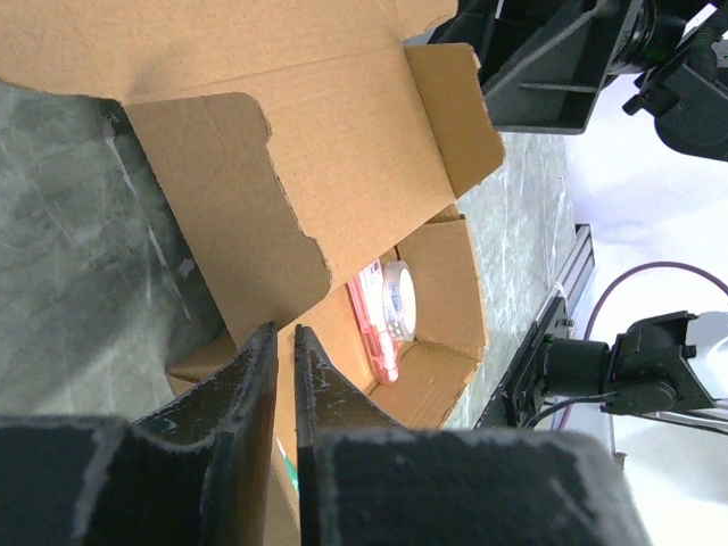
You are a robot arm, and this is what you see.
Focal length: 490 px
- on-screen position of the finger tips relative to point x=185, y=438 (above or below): above
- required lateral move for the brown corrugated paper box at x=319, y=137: right
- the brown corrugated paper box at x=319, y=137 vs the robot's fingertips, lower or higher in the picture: higher
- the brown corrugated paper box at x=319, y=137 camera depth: 20.2cm
